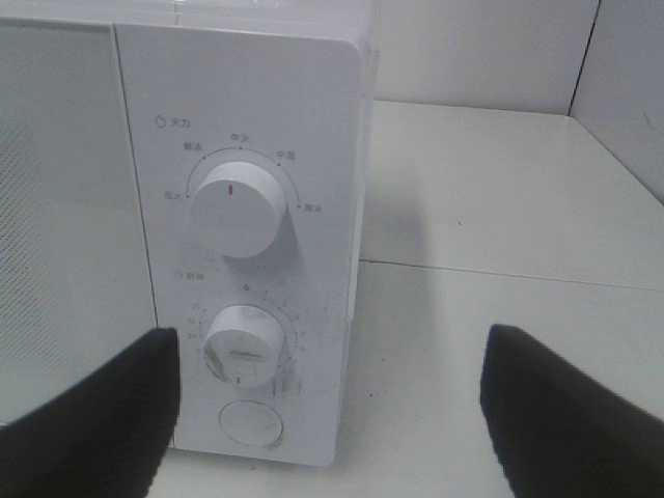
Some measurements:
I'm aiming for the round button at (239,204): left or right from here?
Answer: left
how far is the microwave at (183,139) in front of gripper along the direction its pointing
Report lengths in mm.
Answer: 110 mm
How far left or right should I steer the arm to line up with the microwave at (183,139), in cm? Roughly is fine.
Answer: left: 6 cm
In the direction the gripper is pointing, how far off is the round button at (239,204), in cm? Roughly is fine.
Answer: 9 cm
